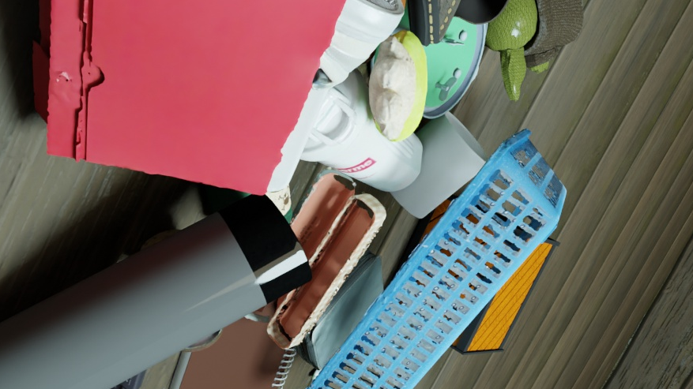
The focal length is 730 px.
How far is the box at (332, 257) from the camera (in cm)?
68.9
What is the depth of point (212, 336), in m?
0.621
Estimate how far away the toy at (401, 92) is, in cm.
59.2
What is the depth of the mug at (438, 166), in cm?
82.5
